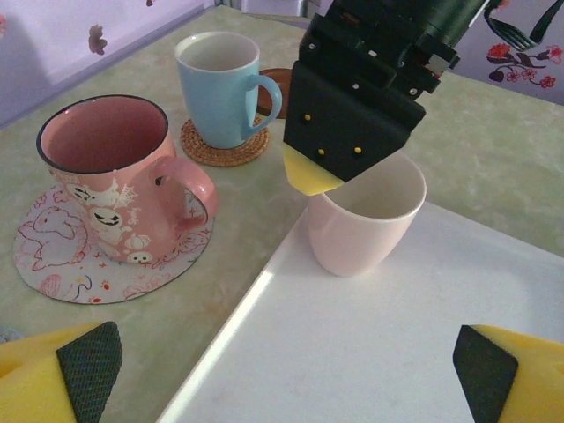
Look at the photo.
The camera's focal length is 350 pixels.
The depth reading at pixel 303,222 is 342 mm.
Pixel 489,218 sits 368 mm from the camera.
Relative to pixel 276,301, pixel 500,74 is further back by 300 mm.
